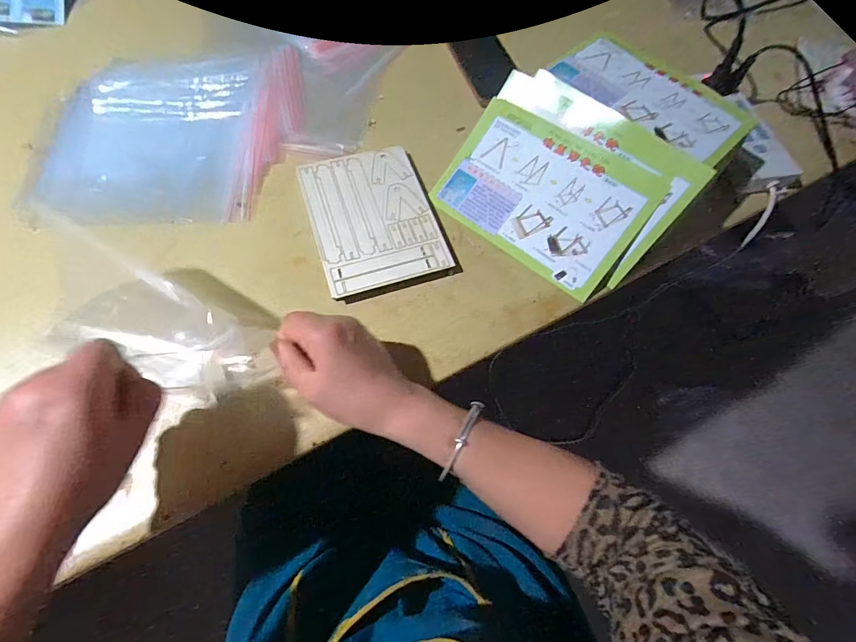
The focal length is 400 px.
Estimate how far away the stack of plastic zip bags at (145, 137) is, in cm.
49.1
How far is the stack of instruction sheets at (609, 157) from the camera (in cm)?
45.7
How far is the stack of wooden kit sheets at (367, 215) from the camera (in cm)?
45.4
